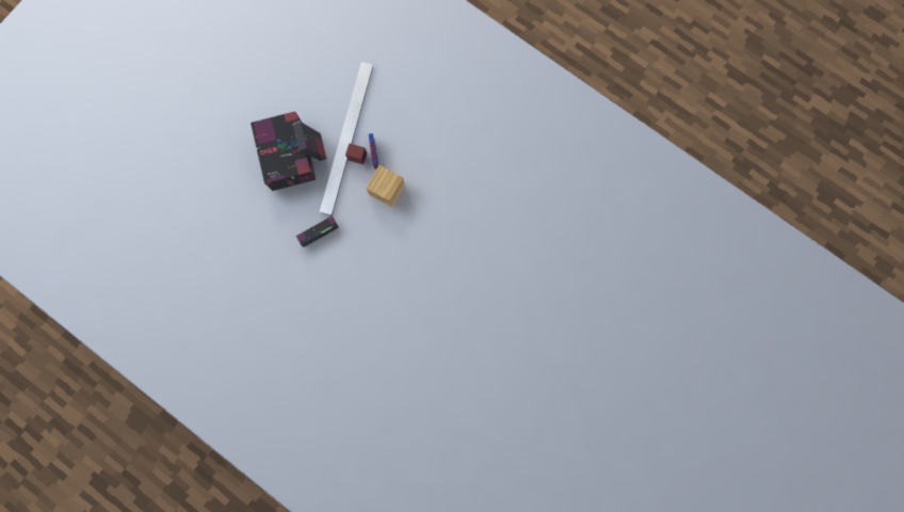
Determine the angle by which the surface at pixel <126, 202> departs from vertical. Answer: 90°.
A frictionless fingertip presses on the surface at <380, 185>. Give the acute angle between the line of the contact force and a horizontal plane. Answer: 90°.
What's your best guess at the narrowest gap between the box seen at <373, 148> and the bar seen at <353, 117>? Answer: 2.9 centimeters.
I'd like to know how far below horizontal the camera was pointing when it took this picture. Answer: 81°.
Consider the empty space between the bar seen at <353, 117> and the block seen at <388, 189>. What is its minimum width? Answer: 5.0 centimeters.
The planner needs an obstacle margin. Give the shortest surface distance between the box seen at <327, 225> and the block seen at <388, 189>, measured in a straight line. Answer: 6.9 centimeters.
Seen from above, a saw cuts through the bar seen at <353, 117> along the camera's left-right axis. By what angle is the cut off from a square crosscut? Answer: 14°.
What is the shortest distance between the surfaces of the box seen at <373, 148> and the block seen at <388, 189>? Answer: 0.8 centimeters.
